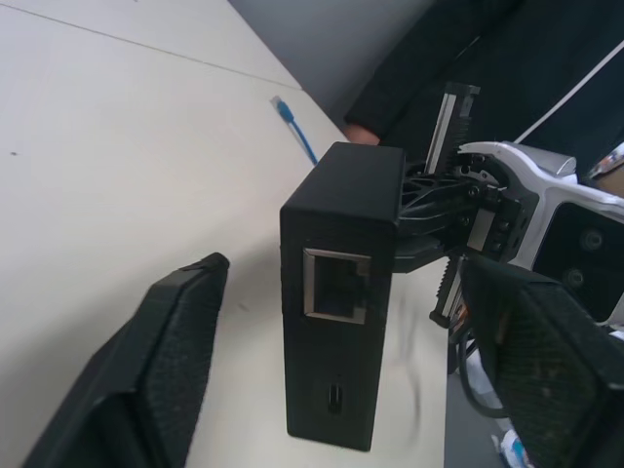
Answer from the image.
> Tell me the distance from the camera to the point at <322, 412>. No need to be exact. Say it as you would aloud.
Four inches.
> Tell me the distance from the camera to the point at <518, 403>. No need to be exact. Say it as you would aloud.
Three inches.
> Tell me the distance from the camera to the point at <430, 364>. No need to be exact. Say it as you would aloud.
Thirteen inches.
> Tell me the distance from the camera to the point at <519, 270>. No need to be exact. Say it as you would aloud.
Three inches.
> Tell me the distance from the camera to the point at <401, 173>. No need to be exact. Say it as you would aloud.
Four inches.
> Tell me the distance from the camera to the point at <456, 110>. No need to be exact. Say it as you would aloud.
Seven inches.
